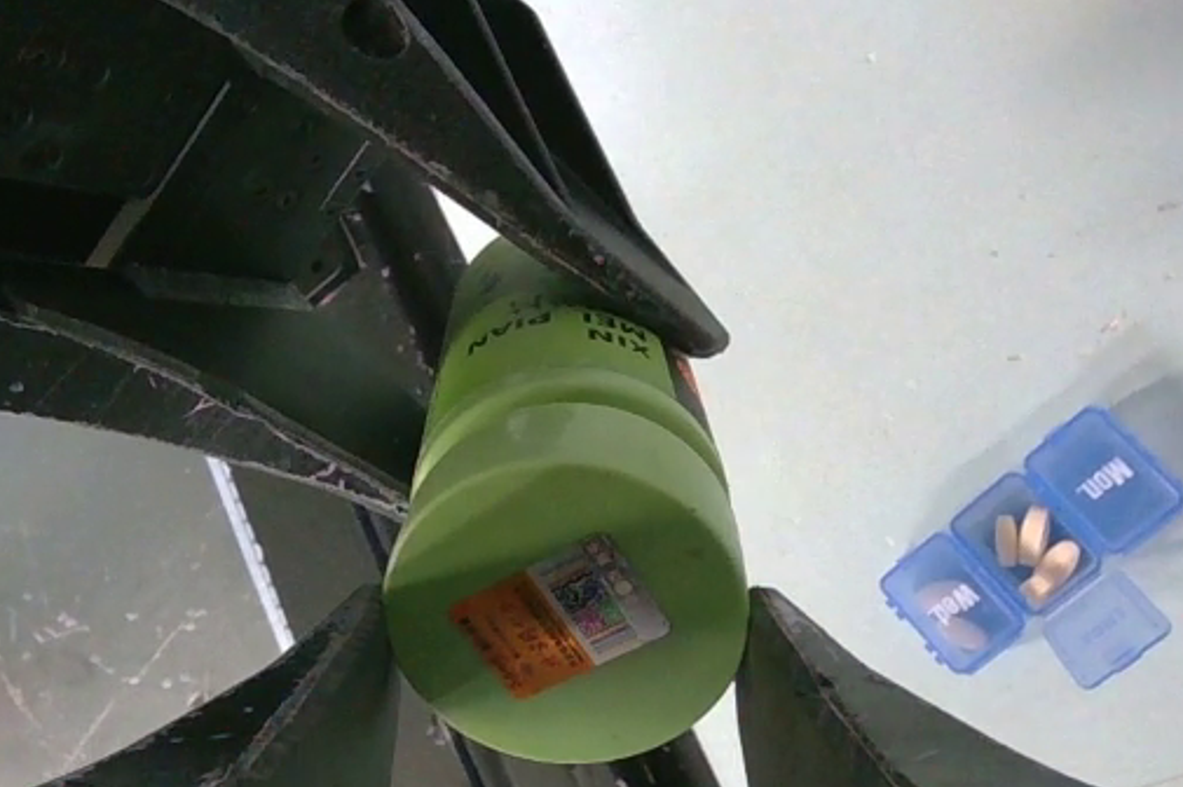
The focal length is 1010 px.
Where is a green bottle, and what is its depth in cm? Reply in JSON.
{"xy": [563, 575], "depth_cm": 13.0}
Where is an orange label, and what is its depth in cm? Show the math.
Location: (521, 635)
Edge pixels: (488, 663), (553, 613)
Apparent size = sqrt((553 - 488)^2 + (663 - 613)^2) = 82 px
Actual size ≈ 1.1 cm
Depth = focal length * actual size / apparent size = 1010 * 1.1 / 82 = 13.5 cm
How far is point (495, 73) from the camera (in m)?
0.168
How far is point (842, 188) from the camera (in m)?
0.353
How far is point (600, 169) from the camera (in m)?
0.182
